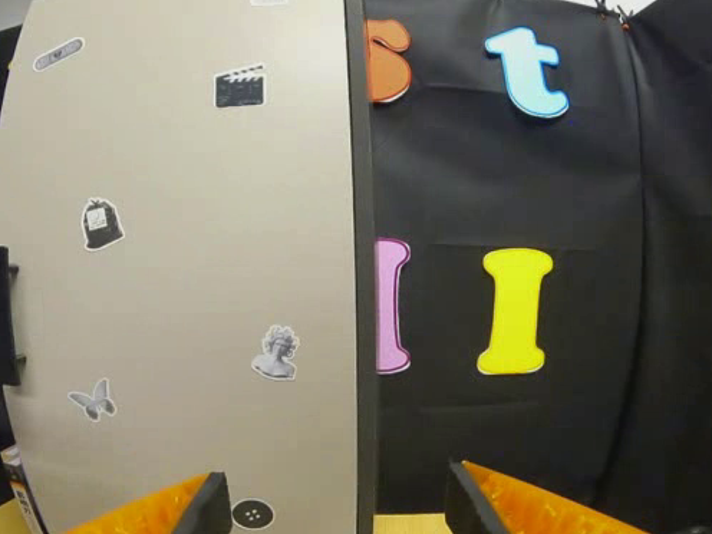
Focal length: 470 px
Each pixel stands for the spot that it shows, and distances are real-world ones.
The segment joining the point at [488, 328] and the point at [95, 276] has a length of 86.8 cm.
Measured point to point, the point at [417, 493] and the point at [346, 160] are 96.0 cm apart.
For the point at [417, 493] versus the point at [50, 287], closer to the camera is the point at [50, 287].
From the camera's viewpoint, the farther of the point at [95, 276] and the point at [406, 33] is the point at [406, 33].
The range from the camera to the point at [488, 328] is 103.2 cm.
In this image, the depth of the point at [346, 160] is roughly 40.5 cm.
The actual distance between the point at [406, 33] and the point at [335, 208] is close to 99.3 cm.
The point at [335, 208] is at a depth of 40.3 cm.
